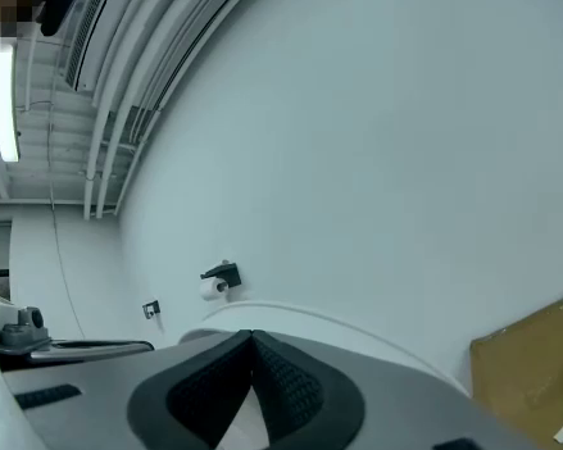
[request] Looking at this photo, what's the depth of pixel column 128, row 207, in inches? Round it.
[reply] 73
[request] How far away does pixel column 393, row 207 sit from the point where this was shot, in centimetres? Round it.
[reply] 49
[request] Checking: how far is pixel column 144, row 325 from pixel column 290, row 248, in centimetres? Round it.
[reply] 210
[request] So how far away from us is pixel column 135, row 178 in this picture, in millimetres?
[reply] 1722
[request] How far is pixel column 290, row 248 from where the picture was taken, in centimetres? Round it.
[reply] 66
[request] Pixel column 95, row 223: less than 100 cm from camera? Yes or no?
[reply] no
